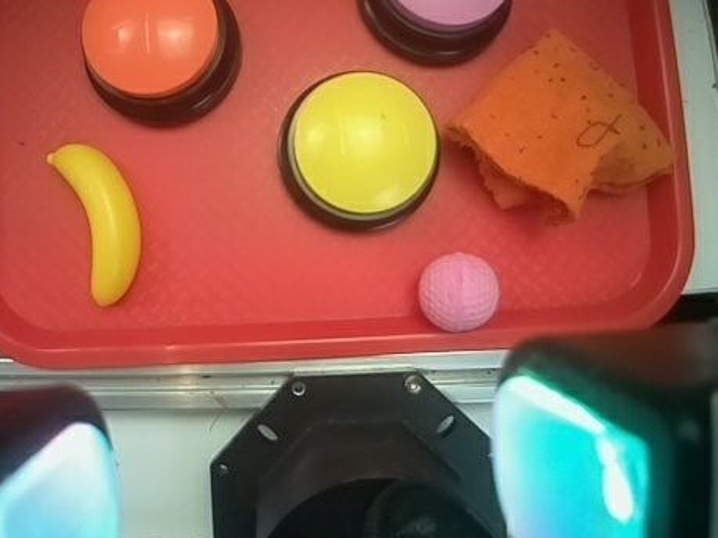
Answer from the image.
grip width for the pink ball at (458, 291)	4.1 centimetres
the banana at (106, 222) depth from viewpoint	26.3 centimetres
